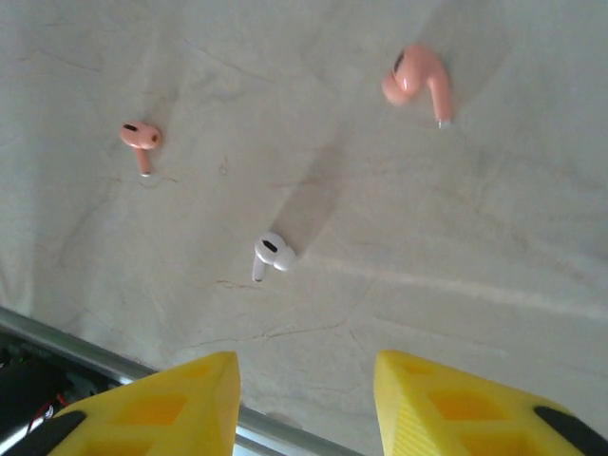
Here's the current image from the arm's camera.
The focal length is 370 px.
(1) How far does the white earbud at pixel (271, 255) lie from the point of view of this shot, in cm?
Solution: 19.4 centimeters
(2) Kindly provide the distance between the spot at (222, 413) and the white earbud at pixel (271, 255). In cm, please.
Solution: 12.0 centimeters
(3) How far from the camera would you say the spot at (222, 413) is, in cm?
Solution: 7.7 centimeters
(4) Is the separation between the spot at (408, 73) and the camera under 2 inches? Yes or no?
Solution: no
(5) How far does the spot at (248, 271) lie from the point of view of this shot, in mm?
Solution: 217 millimeters
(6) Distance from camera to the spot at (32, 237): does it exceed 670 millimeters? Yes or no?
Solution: no
